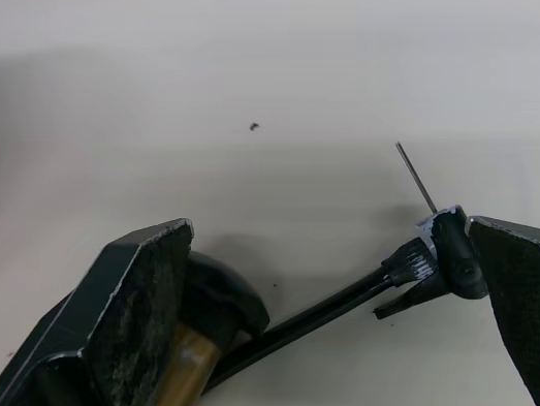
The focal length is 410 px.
depth order the spot at column 141, row 396 vs the spot at column 470, row 277 - farther	The spot at column 470, row 277
the spot at column 510, row 288 z-depth	8 cm
the spot at column 152, row 323 depth	8 cm
